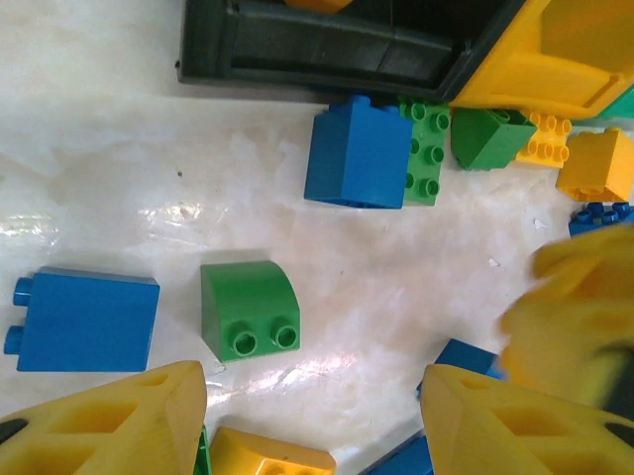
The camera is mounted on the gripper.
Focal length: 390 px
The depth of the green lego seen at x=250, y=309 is 6 inches.
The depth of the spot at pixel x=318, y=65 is 6 inches.
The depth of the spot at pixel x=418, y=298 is 9 inches.
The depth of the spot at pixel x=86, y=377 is 6 inches.
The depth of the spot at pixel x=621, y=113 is 9 inches.
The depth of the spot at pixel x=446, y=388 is 3 inches.
